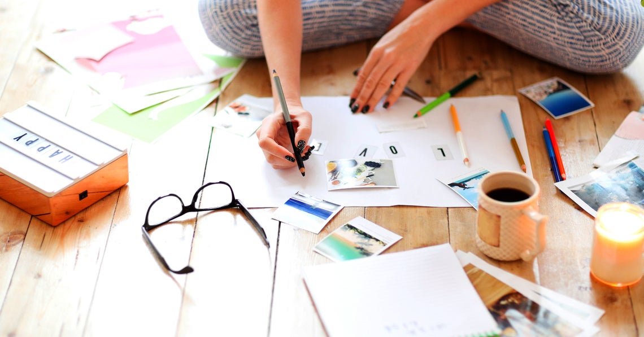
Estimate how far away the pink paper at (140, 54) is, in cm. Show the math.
Endpoints: (78, 63), (183, 42)
Real size: about 32.2 cm
Size in the image = sqrt((183 - 78)^2 + (63 - 42)^2) = 107 px
Focal length: about 610 px
Depth = focal length * real size / size in the image = 610 * 32.2 / 107 = 183.6 cm
